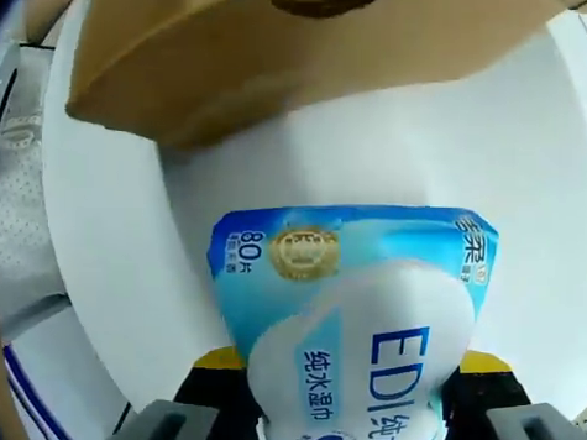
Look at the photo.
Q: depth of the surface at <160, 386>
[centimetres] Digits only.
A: 17.2
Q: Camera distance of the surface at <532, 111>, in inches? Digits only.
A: 4.2
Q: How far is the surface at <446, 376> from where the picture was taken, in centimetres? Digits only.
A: 6.2
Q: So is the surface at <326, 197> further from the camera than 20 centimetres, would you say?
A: No
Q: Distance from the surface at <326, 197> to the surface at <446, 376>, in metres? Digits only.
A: 0.100
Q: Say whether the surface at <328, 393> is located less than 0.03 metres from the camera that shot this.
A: No
